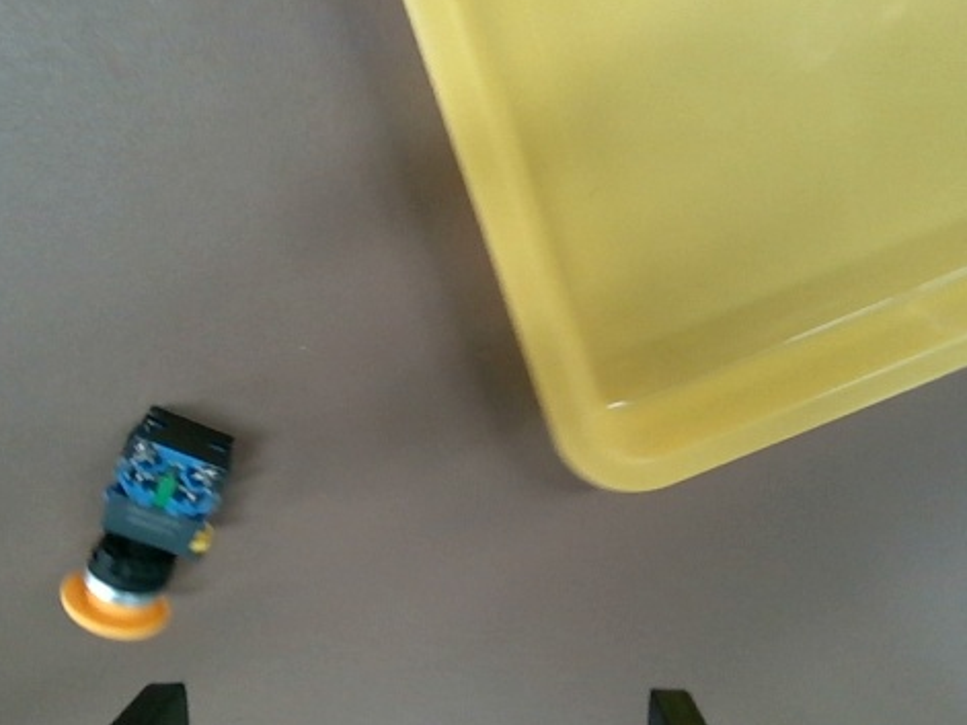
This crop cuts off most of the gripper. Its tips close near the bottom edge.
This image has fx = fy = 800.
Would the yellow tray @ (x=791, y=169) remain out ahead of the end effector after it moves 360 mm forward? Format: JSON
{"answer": false}

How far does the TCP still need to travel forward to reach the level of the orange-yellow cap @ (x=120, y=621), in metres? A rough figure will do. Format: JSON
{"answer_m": 0.11}

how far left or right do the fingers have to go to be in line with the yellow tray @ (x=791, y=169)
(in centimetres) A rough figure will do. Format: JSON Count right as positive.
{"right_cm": 13}

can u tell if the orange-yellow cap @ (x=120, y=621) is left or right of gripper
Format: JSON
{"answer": "left"}

